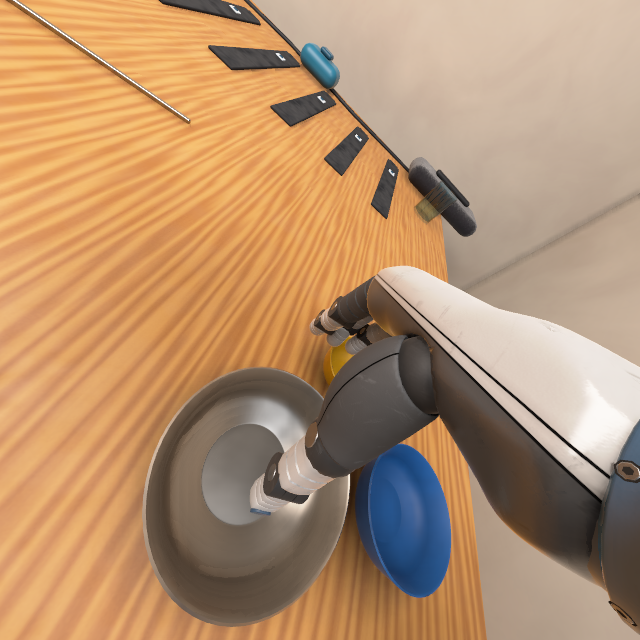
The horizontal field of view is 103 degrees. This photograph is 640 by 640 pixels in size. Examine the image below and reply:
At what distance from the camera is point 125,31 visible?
0.444 metres

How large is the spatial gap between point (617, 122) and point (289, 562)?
189.1cm

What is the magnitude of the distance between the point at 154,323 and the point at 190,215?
0.170 metres

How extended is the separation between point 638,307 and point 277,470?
1.488m

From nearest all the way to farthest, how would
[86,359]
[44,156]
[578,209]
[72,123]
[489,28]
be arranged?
[86,359], [44,156], [72,123], [489,28], [578,209]

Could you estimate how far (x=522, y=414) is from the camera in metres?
0.064

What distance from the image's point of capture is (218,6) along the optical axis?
0.733m

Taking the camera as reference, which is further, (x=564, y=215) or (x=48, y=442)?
(x=564, y=215)

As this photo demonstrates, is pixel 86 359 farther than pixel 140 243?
No

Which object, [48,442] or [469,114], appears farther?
[469,114]

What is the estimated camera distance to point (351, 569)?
0.258m

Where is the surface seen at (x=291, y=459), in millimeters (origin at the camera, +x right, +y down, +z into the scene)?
(-16, 79, 144)

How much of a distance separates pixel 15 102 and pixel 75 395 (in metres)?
0.337

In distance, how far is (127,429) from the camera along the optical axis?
8.20 inches

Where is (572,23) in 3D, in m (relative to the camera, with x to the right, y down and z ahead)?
(0.950, -1.116, 0.955)

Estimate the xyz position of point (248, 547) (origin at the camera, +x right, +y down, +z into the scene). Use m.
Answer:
(-0.059, 0.186, 0.208)

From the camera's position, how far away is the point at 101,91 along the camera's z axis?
35.3 cm

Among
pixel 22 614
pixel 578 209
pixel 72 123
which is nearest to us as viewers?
pixel 22 614

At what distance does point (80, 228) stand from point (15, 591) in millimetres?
281

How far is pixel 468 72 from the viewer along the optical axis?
1111 mm

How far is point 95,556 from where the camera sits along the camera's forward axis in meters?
0.170

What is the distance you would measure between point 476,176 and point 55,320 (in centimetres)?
173.7

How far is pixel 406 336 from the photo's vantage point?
112 millimetres
